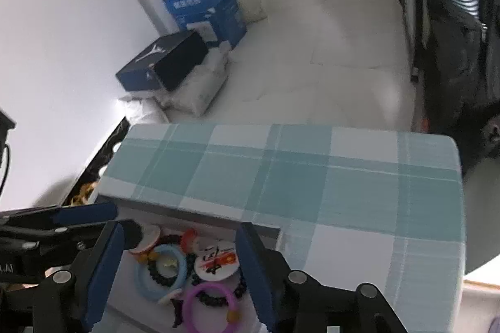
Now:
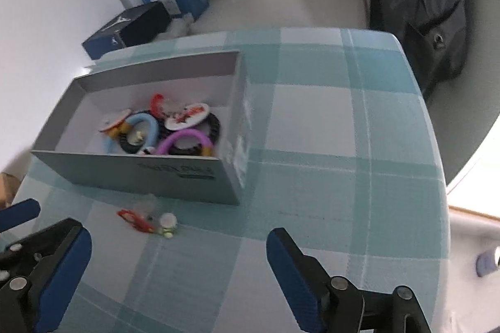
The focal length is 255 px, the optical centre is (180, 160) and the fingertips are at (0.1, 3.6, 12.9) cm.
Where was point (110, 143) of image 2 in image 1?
[140, 270]
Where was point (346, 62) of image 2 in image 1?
[398, 193]
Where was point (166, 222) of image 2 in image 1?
out of view
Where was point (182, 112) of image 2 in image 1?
[213, 252]
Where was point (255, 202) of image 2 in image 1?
out of view
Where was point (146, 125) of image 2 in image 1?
[175, 258]
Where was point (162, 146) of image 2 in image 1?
[190, 293]
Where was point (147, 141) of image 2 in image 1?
[175, 281]
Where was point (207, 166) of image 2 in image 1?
out of view
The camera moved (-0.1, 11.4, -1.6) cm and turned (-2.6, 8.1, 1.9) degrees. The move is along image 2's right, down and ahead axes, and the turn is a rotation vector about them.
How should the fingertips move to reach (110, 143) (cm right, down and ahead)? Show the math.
Same point in image 1: (140, 270)
Lens distortion: small
Without the rotation = (140, 270) rotated by (2.6, -8.1, -1.9) degrees = (107, 262)
Disparity in y = 262 − 143 = 119 px
Pixels from centre = 262 − 160 = 102 px
Depth = (focal length × move down − pixels from centre × move ahead) ÷ disparity = (255 × 11.4 − 102 × (-1.6)) ÷ 119 = (2907 − (-163.2)) ÷ 119 = 3070.2 ÷ 119 = 25.8 cm
Right of the camera = (x − centre x) × depth ÷ focal length = (110 − 180) × 25.8 ÷ 255 = -7.1 cm
Down from the camera = (y − centre y) × depth ÷ focal length = (143 − 160) × 25.8 ÷ 255 = -1.7 cm
Offset = (right, down, depth) − fingertips = (-7.1, -1.7, 25.8) − (0.1, 3.6, 12.9) = (-7.2, -5.3, 12.9) cm
Is that point where the fingertips would close? no
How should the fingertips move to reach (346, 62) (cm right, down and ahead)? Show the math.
Same point in image 1: (398, 193)
Lens distortion: too large to triangulate
Estimated depth ≈ 20.3 cm
Right of the camera ≈ 16.9 cm
Down from the camera ≈ -9.9 cm
Offset = (right, down, depth) − fingertips = (16.9, -9.9, 20.3) − (0.1, 3.6, 12.9) = (16.8, -13.5, 7.4) cm
Is that point where the fingertips would close? no
